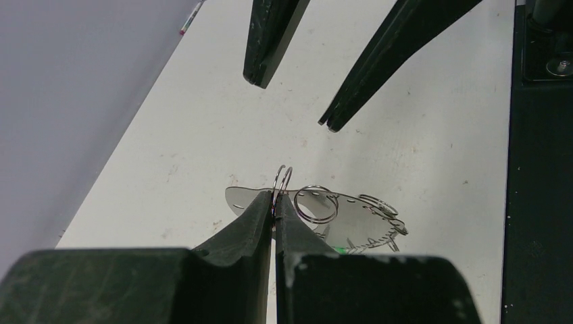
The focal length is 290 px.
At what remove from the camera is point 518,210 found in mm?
295

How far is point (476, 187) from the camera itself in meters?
0.322

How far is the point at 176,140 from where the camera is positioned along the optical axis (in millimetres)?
572

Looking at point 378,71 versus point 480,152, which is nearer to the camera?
point 378,71

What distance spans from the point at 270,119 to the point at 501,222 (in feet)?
1.133

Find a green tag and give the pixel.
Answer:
(340, 250)

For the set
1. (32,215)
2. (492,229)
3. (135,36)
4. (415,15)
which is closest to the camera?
(415,15)

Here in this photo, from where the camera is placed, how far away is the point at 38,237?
22.59 inches

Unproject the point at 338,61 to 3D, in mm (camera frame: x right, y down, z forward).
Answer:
(92, -177, 498)

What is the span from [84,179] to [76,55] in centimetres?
25.8

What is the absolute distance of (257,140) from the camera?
48.7 cm

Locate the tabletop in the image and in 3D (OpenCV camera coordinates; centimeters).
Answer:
[203,134], at (-15.3, -5.8, 54.8)

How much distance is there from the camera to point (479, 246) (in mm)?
295

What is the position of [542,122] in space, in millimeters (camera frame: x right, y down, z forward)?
(290, -48, 324)

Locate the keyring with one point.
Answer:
[317,210]

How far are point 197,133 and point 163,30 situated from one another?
0.398 metres

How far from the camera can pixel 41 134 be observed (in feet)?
1.829

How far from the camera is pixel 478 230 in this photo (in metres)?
0.302

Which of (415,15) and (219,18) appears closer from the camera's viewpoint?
(415,15)

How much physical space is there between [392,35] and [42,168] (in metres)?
0.701
